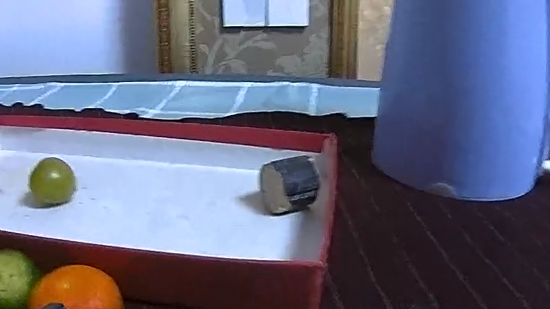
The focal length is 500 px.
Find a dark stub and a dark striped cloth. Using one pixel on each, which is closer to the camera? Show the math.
Dark stub: at (288, 185), depth ≈ 31.4 cm
Dark striped cloth: at (489, 257), depth ≈ 27.4 cm
Compare the depths: 27.4 < 31.4
Answer: dark striped cloth
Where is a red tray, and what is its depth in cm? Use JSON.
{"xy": [146, 271], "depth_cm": 23.0}
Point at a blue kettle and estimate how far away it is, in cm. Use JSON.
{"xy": [475, 49], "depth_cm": 32.2}
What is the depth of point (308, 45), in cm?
100.1
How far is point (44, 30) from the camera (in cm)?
100.0
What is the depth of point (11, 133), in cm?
43.5
